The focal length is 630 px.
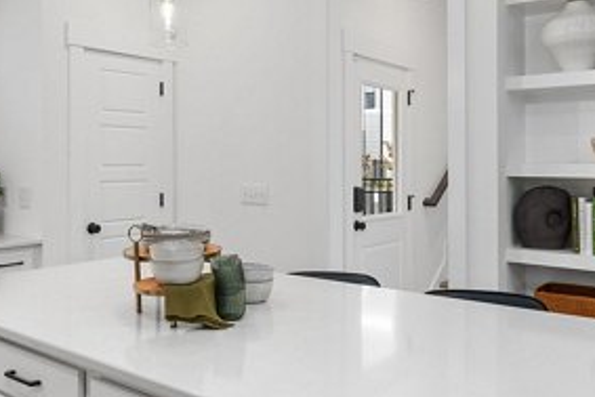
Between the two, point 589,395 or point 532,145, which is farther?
point 532,145

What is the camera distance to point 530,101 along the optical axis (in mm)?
3330

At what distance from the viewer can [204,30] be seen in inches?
166

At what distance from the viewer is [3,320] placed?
5.61 feet

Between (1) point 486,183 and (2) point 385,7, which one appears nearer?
(1) point 486,183

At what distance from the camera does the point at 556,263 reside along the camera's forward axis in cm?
297

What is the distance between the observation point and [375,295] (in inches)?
79.5

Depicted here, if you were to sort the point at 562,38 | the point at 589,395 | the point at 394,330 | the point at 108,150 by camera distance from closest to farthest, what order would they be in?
the point at 589,395 → the point at 394,330 → the point at 562,38 → the point at 108,150

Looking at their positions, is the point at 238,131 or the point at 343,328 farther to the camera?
the point at 238,131

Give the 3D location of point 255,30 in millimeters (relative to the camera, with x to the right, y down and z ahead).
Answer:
(-265, -1067, 3947)

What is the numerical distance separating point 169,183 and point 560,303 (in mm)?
2625

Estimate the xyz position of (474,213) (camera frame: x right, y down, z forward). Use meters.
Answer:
(0.88, 0.07, 3.12)

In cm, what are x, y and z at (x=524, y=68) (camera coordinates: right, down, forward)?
(120, -69, 329)

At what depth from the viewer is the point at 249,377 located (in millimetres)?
1272

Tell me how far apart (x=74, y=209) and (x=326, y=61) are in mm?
1752

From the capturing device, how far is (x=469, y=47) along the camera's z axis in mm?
3100

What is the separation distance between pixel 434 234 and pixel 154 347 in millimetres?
3974

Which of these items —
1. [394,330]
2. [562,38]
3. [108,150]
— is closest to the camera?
[394,330]

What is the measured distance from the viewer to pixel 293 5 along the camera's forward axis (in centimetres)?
376

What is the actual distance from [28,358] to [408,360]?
0.96m

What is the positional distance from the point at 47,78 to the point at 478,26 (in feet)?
7.93

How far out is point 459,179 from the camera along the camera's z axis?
3130 mm

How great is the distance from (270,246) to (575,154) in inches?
71.8
